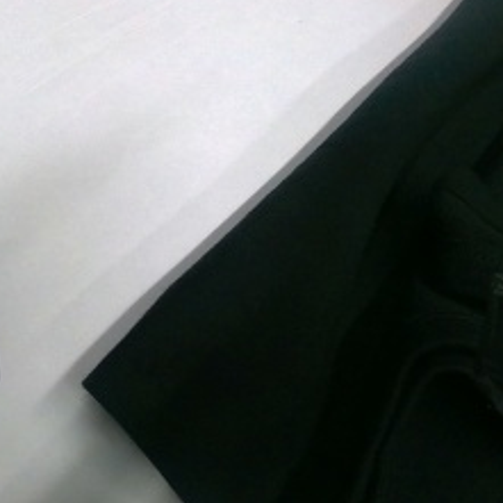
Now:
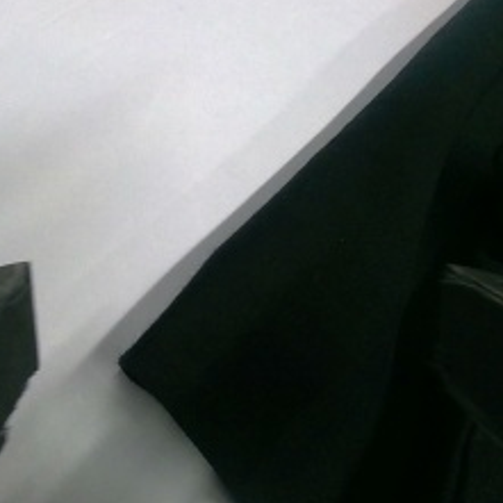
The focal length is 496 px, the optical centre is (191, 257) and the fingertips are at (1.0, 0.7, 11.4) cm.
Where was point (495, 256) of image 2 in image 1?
[425, 283]
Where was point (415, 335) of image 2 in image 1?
[351, 361]
